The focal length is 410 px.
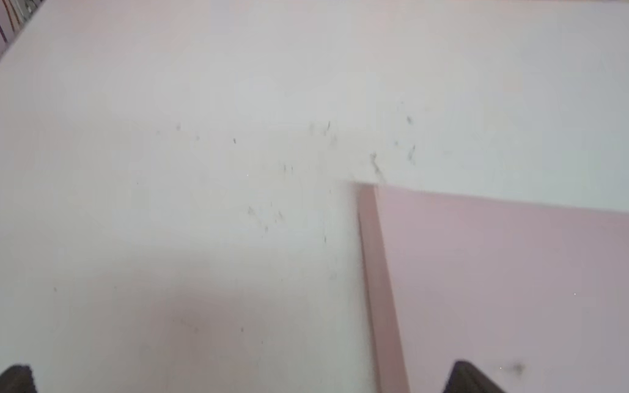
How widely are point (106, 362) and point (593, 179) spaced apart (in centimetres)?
29.8

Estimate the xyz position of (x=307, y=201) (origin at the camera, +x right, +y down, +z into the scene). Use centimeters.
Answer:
(-0.6, 0.2, 25.5)

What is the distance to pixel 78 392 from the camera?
18.0cm

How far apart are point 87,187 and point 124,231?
43 millimetres

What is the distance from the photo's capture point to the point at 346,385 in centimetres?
20.1

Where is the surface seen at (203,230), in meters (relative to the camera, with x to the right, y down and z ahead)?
(-0.066, 0.018, 0.235)

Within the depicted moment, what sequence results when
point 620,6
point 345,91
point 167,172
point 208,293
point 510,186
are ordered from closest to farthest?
1. point 208,293
2. point 167,172
3. point 510,186
4. point 345,91
5. point 620,6

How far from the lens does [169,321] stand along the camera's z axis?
204 mm

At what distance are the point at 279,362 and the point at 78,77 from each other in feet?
0.833

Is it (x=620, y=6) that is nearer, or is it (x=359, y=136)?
(x=359, y=136)

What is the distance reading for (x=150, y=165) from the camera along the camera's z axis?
0.256 meters

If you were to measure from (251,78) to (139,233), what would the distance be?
14.9 cm

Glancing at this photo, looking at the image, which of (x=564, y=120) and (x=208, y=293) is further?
(x=564, y=120)

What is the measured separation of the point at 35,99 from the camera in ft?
0.912

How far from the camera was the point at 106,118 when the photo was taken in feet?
0.905

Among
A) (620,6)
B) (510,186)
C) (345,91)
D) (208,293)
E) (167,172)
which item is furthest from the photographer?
(620,6)

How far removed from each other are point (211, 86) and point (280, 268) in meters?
0.153

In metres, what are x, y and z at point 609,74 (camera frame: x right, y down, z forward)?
(0.217, -0.089, 0.356)

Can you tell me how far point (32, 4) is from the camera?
39.2 centimetres

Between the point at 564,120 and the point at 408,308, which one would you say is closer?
the point at 408,308

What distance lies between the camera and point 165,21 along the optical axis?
1.151 feet

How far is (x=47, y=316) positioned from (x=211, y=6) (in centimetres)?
29.2

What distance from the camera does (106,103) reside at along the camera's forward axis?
0.932ft
